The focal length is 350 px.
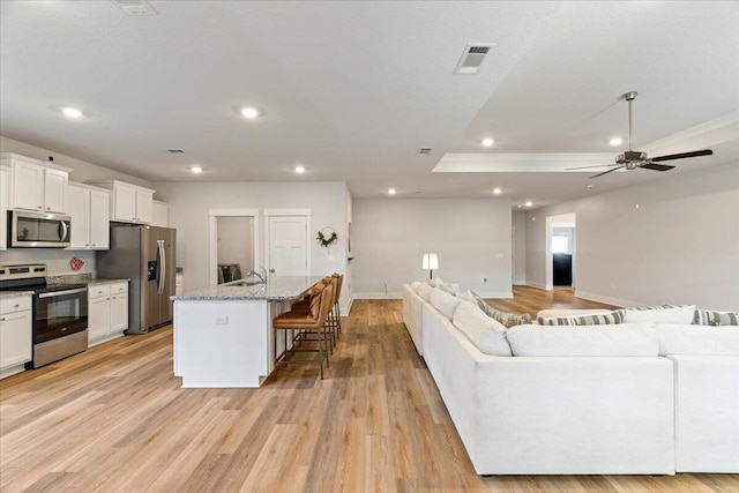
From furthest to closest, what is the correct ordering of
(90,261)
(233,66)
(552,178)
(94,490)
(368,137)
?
(552,178) > (90,261) > (368,137) > (233,66) > (94,490)

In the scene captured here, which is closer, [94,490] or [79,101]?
[94,490]

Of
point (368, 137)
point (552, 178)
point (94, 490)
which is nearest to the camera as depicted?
point (94, 490)

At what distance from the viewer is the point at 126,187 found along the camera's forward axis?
210 inches

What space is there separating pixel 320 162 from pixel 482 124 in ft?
7.45

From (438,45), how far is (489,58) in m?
0.38

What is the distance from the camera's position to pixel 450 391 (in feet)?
8.39

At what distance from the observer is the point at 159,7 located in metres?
1.85

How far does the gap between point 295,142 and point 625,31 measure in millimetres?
3223

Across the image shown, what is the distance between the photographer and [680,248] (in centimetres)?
612

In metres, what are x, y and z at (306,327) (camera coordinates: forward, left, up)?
(3.51, 0.63, -0.81)

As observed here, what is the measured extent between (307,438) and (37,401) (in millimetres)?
2509

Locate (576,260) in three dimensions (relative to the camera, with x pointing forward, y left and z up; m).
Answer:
(9.18, -5.45, -0.36)

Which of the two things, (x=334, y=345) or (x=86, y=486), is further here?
(x=334, y=345)

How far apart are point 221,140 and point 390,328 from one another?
12.1 ft

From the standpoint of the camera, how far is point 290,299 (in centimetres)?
330

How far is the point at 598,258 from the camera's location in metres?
8.29

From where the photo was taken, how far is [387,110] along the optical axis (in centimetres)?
319

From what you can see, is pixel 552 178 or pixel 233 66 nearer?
pixel 233 66

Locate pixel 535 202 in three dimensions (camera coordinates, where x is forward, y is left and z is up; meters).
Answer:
(9.70, -4.60, 1.22)

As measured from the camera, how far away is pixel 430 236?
29.9 ft

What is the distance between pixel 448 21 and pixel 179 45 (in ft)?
5.46

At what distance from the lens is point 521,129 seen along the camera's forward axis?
14.8 ft
